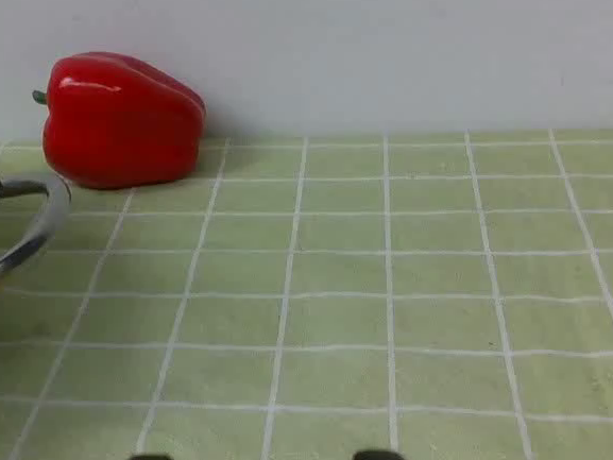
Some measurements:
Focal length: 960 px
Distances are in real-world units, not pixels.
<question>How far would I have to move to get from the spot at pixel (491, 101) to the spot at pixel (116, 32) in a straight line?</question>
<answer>approx. 221 millimeters</answer>
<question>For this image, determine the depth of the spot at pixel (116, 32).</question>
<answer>approx. 562 millimeters</answer>
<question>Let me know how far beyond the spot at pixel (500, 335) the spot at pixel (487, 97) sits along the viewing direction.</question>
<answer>approx. 173 millimeters</answer>
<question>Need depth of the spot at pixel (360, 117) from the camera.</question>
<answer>approx. 582 millimeters</answer>
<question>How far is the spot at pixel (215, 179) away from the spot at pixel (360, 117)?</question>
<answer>approx. 97 millimeters</answer>
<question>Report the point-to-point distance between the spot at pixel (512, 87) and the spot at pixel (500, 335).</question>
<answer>approx. 212 millimeters</answer>
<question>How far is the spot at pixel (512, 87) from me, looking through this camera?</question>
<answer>approx. 565 millimeters</answer>
